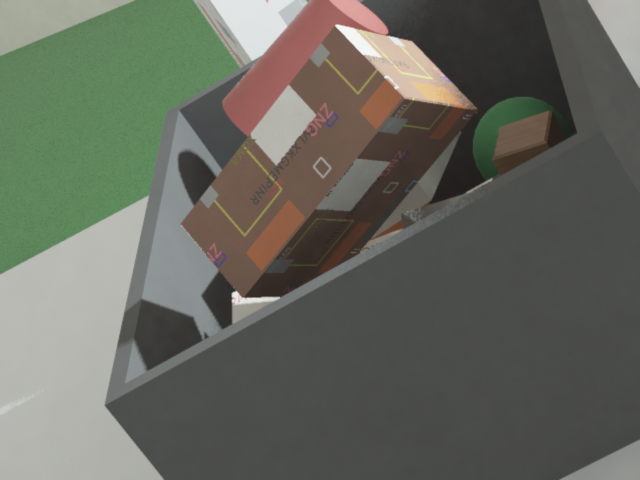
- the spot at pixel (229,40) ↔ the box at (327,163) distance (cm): 45.6
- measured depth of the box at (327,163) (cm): 98.3
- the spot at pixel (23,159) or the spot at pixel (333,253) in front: spot at pixel (333,253)
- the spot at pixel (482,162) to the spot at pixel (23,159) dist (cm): 331.5
